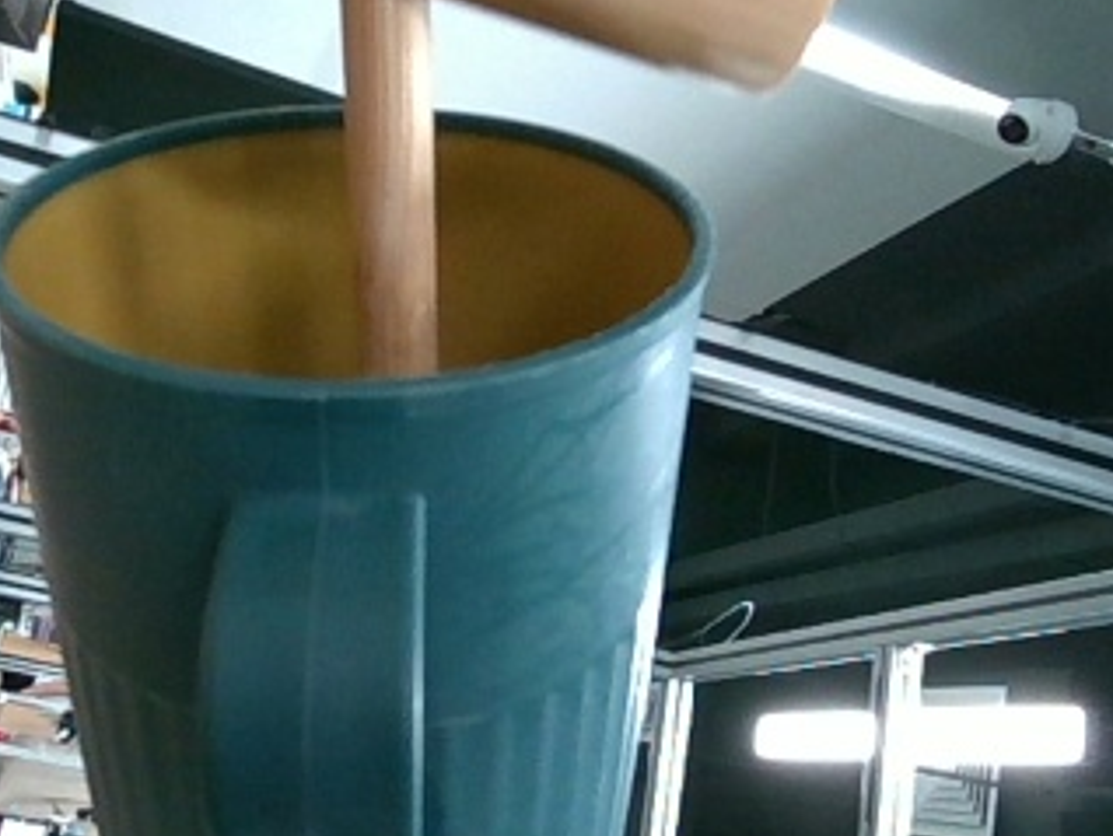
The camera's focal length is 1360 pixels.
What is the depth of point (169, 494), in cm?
12.1
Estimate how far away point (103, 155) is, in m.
0.158
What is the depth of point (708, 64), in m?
0.144
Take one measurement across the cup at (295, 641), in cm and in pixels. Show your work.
Physical size ≈ 6.4 cm
Opposite edges: (74, 689), (659, 564)
Apparent size = √((659 - 74)² + (689 - 564)²) = 598 px
